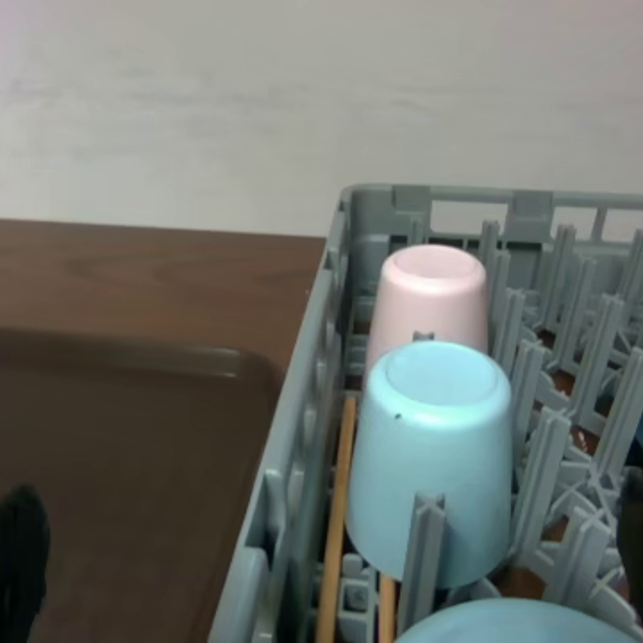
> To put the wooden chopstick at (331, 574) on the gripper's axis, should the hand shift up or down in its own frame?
You'd move down.
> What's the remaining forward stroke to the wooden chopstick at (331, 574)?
Looks like 111 mm.
